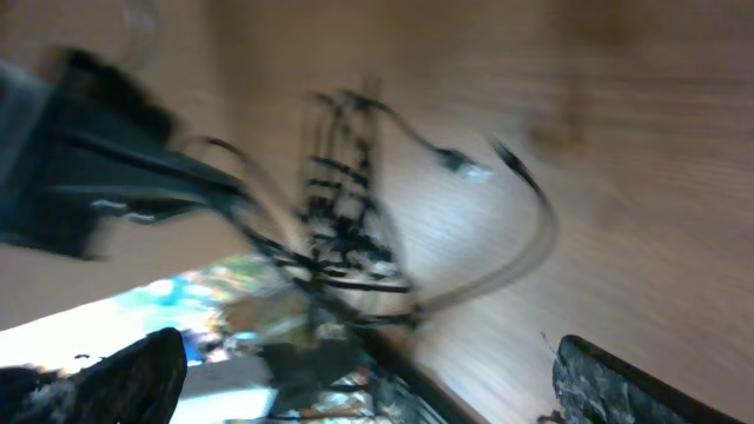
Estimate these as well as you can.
Is the separation between the small plug near (462, 165) and the tool tip below 100 millimetres? Answer yes or no. Answer: No
